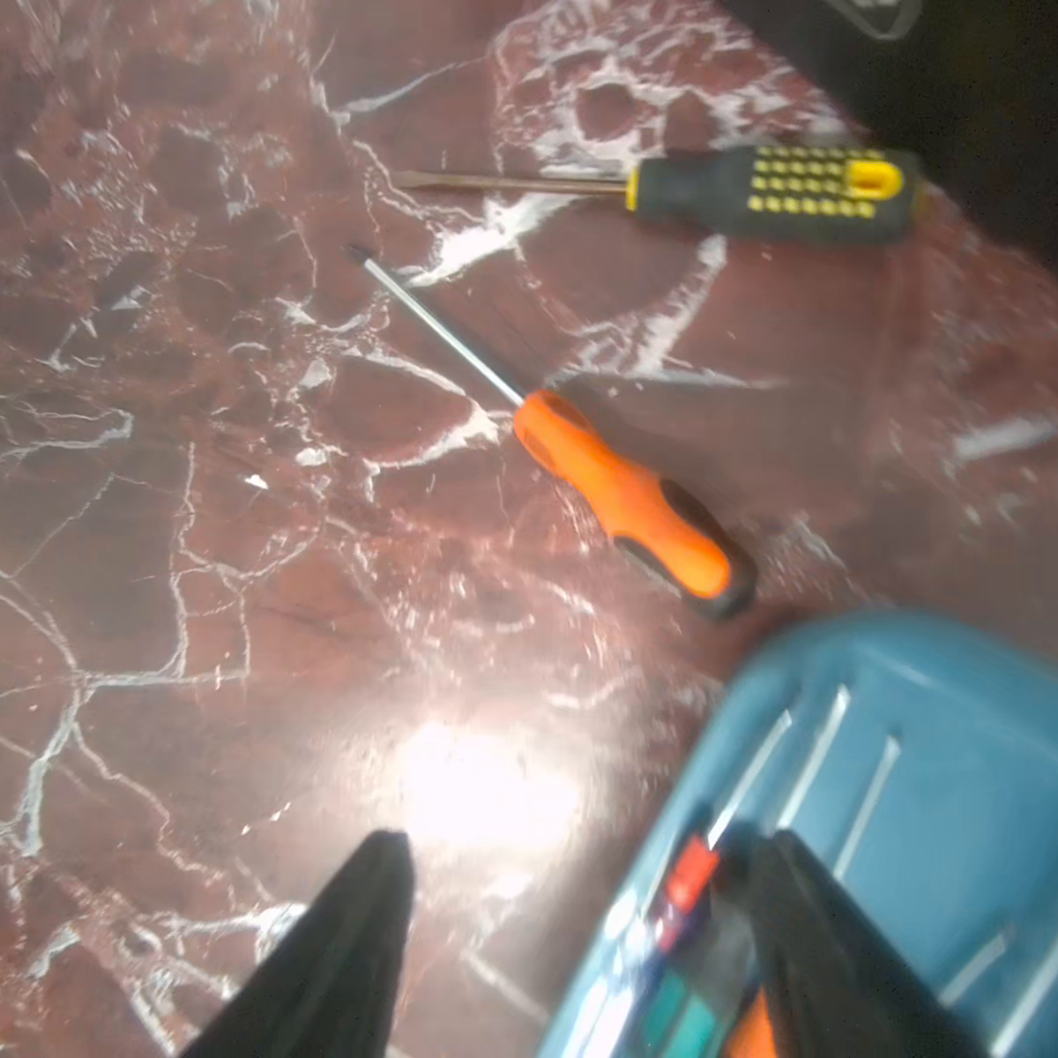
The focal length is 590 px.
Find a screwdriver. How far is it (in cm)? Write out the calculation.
Position in the image: (759, 192)
Endpoints: (397, 187), (919, 196)
Size in pixels = sqrt((919 - 397)**2 + (196 - 187)**2) = 522 px
Physical size ~ 18.8 cm
Distance = focal length * physical size / size in pixels = 590 * 18.8 / 522 = 21.2 cm
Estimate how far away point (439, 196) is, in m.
0.235
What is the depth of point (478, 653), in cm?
23.5
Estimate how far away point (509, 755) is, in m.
0.234
